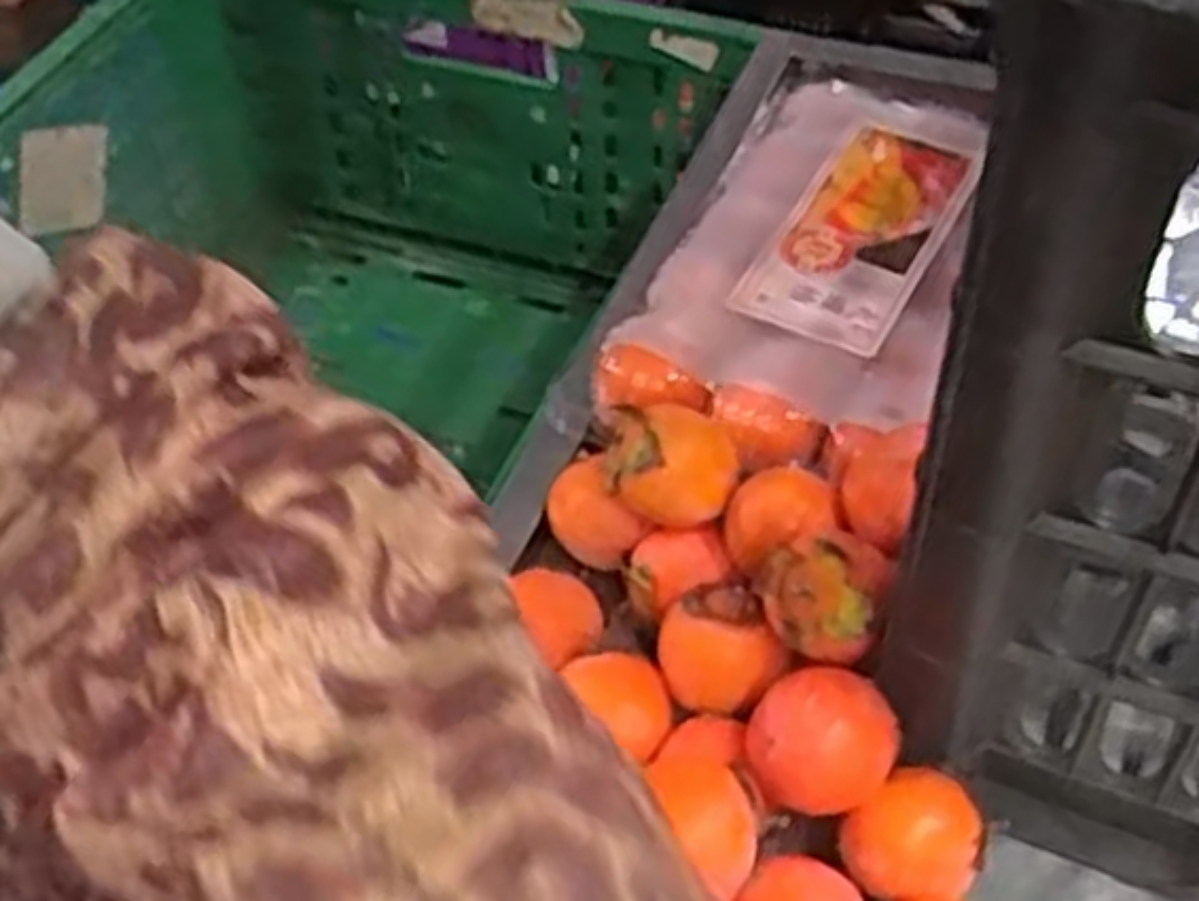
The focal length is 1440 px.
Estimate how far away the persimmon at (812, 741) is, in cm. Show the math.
Edges: (742, 743), (900, 743)
Physical size ≈ 4.6 cm
Size in the image = 900 − 742 = 158 px
Distance from the camera = focal length × physical size / size in the image = 1440 × 4.6 / 158 = 41.9 cm
